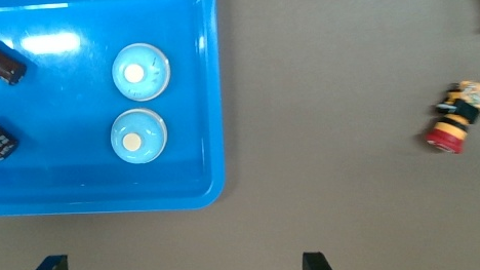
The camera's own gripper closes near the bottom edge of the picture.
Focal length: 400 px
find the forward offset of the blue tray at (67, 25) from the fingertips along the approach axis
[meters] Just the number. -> 0.310
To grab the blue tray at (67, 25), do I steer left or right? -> left
